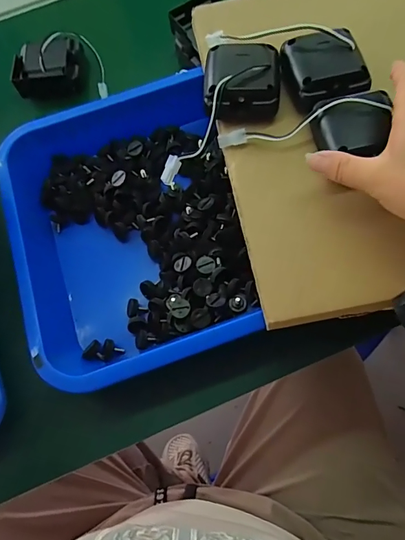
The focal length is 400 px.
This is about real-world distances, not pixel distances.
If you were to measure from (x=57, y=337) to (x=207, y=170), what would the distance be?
207 mm

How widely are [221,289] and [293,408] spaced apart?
0.20 meters

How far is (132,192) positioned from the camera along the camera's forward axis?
380 mm

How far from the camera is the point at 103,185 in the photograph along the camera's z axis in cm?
38.9

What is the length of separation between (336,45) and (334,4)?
0.10 m

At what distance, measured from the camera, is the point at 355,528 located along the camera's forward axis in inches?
15.78

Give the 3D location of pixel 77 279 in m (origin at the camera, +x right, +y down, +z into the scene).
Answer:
(-0.117, 0.009, 0.371)

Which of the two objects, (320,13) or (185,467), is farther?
(185,467)

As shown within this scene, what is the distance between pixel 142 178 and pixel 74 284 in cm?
12.2

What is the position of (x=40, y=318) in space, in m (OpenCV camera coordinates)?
(-0.129, 0.038, 0.316)

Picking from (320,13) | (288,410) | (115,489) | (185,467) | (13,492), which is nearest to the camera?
(13,492)

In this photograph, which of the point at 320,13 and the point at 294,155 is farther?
the point at 320,13

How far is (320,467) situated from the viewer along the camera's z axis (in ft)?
1.38

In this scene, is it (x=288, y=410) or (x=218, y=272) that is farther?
(x=288, y=410)

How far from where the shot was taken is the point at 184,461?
2.537 ft

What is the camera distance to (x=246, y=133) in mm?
339

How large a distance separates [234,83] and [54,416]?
0.31 m

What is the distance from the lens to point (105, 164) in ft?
1.32

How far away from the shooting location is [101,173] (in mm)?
395

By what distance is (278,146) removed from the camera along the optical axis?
0.34m

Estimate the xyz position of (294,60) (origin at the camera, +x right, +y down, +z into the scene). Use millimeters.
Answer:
(80, -183, 346)

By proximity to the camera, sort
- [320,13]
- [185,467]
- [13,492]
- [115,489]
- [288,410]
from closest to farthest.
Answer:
1. [13,492]
2. [320,13]
3. [288,410]
4. [115,489]
5. [185,467]

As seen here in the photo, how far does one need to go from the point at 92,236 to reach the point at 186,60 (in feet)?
0.76
